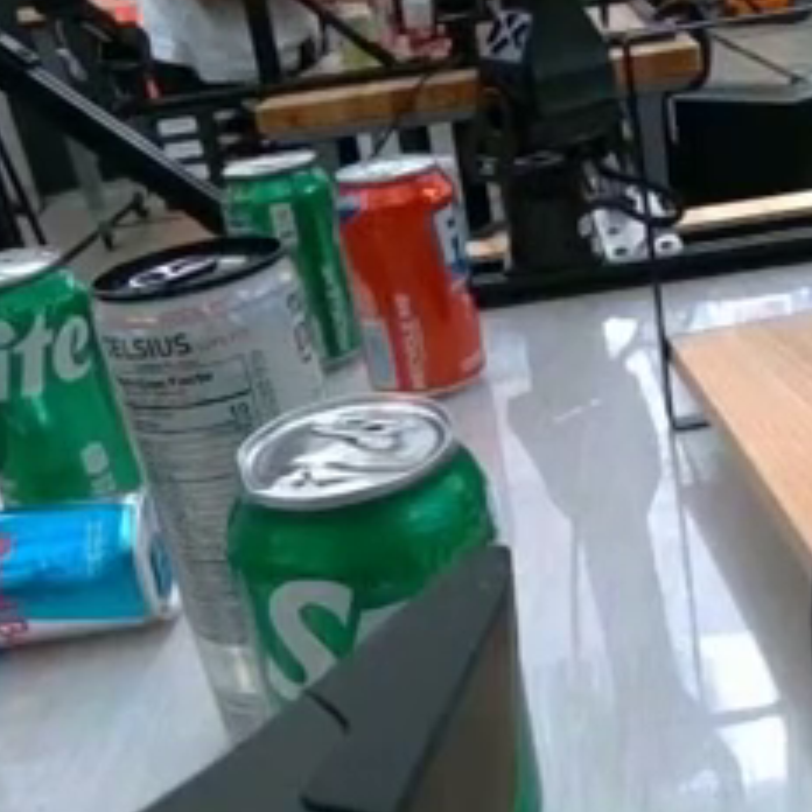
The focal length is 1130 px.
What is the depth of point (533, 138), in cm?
69.6
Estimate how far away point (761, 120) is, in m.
2.91
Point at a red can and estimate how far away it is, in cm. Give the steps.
Location: (404, 239)
Endpoints: (352, 284), (466, 265)
Apparent size = sqrt((466 - 352)^2 + (284 - 265)^2) = 116 px
Real size: about 6.2 cm
Depth = focal length * real size / apparent size = 1130 * 6.2 / 116 = 60.4 cm
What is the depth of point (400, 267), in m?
0.59
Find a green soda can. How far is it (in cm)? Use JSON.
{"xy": [15, 327], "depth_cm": 48.4}
